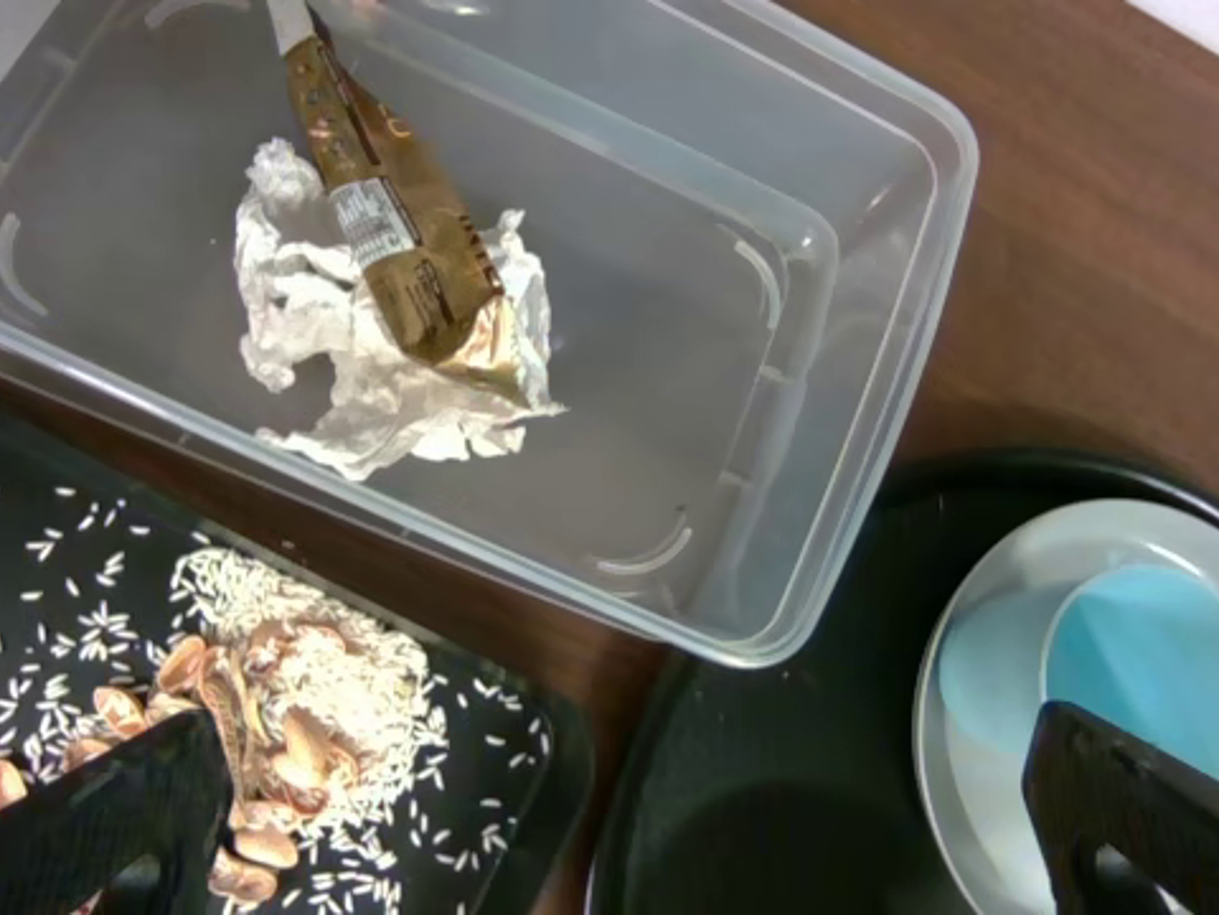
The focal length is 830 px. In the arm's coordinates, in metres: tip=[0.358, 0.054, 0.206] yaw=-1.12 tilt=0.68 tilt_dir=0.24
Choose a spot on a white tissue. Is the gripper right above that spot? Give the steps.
White tissue: pixel (410, 410)
Going straight down, the gripper lands at: (532, 670)
Gap right in the image: about -0.044 m
Gap up in the image: about 0.081 m
Image right, in the arm's axes = (cos(yaw), sin(yaw)) = (cos(-1.12), sin(-1.12)) = (0.436, -0.900)
Image up, in the arm's axes = (-sin(yaw), cos(yaw)) = (0.900, 0.436)
Move = gap right * image right + gap up * image up = -0.044 * (0.436, -0.900) + 0.081 * (0.900, 0.436) = (0.054, 0.075) m
Goal = tip + move = (0.358, 0.054) + (0.054, 0.075) = (0.412, 0.129) m
Distance to move = sqrt(0.054^2 + 0.075^2) = 0.092 m
Lined up (within 0.02 m)? 0.092 >= 0.02, so no
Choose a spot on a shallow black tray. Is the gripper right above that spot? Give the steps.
Shallow black tray: pixel (765, 822)
Going straight down, the gripper lands at: (532, 670)
Gap right in the image: about 0.089 m
Gap up in the image: about -0.055 m
Image right, in the arm's axes = (cos(yaw), sin(yaw)) = (cos(-1.12), sin(-1.12)) = (0.436, -0.900)
Image up, in the arm's axes = (-sin(yaw), cos(yaw)) = (0.900, 0.436)
Move = gap right * image right + gap up * image up = 0.089 * (0.436, -0.900) + (-0.055) * (0.900, 0.436) = (-0.011, -0.104) m
Goal = tip + move = (0.358, 0.054) + (-0.011, -0.104) = (0.347, -0.050) m
Distance to move = sqrt((-0.011)^2 + (-0.104)^2) = 0.105 m
Lined up (within 0.02 m)? 0.105 >= 0.02, so no
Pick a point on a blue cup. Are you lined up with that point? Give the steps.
Blue cup: pixel (1131, 646)
Going straight down, the gripper lands at: (532, 670)
Gap right in the image: about 0.205 m
Gap up in the image: about 0.010 m
Image right, in the arm's axes = (cos(yaw), sin(yaw)) = (cos(-1.12), sin(-1.12)) = (0.436, -0.900)
Image up, in the arm's axes = (-sin(yaw), cos(yaw)) = (0.900, 0.436)
Move = gap right * image right + gap up * image up = 0.205 * (0.436, -0.900) + 0.010 * (0.900, 0.436) = (0.098, -0.180) m
Goal = tip + move = (0.358, 0.054) + (0.098, -0.180) = (0.456, -0.126) m
Distance to move = sqrt(0.098^2 + (-0.180)^2) = 0.205 m
Lined up (within 0.02 m)? 0.205 >= 0.02, so no
